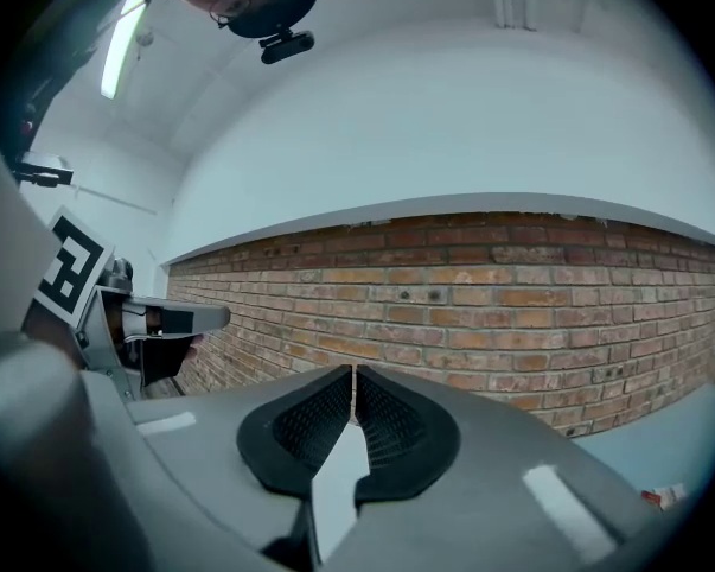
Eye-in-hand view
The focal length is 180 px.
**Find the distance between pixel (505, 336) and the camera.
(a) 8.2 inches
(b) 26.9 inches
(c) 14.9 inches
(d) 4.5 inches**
(c)

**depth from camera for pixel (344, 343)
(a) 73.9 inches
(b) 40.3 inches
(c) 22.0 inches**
(c)

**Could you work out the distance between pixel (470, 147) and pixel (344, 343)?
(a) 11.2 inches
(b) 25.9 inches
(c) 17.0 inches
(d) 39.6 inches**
(b)

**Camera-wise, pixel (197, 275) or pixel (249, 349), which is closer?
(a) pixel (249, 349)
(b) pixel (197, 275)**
(a)

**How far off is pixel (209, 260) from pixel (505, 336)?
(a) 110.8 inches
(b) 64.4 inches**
(b)

